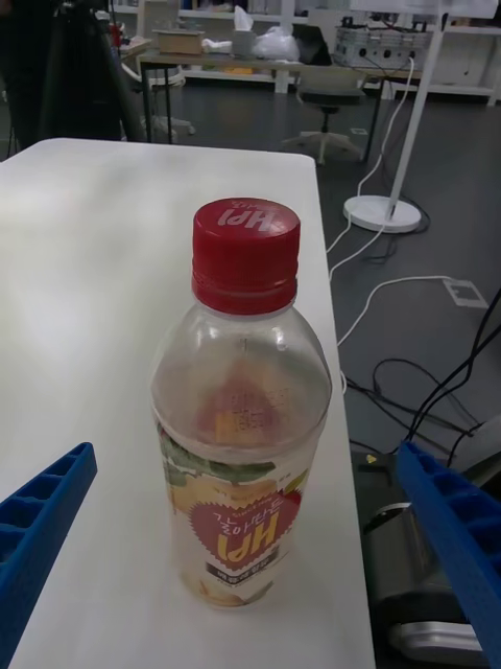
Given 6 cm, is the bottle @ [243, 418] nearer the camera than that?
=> Nope
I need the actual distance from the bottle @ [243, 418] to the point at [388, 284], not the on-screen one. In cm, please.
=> Around 191.3 cm
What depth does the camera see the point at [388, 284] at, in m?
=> Around 1.906 m
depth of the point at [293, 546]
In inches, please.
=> Around 9.9 in
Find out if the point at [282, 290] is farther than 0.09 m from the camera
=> Yep
